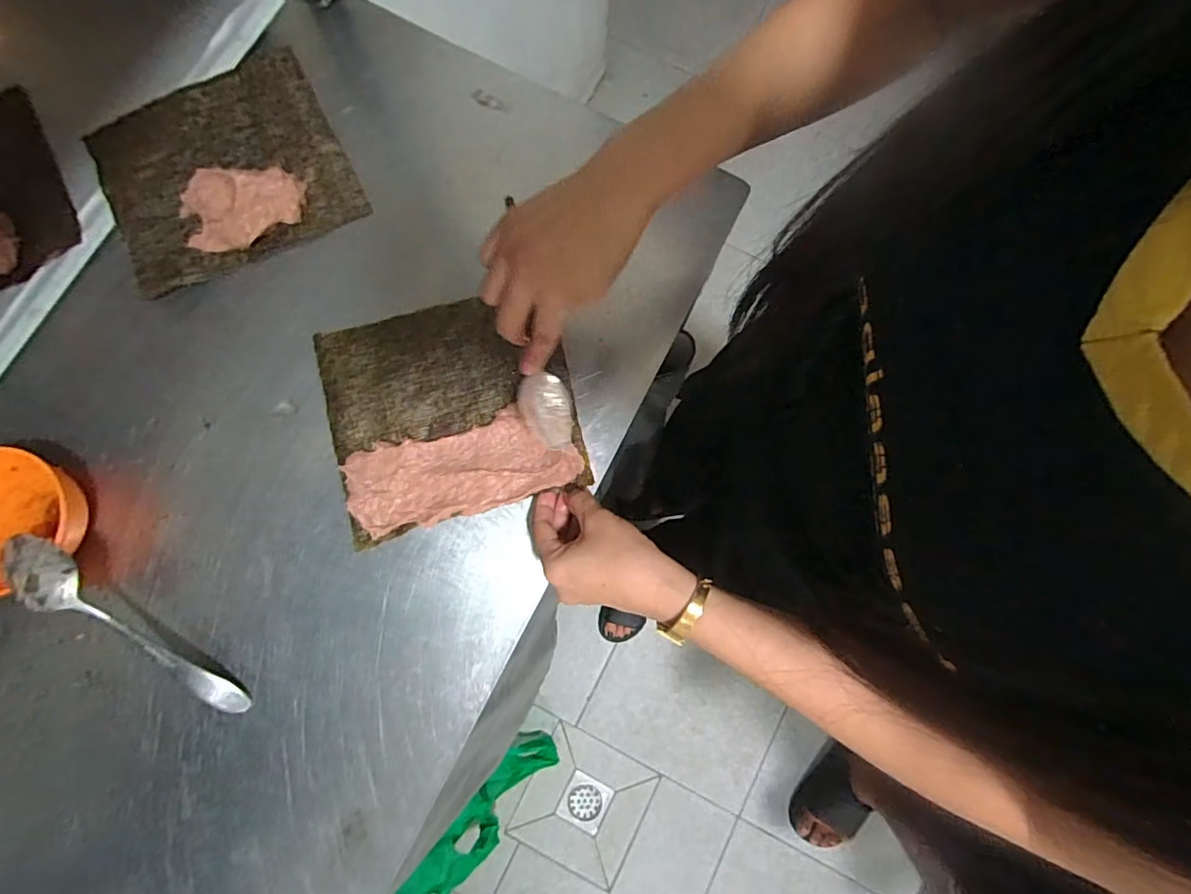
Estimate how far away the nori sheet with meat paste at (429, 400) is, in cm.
43.9
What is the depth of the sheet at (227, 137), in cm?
47.0
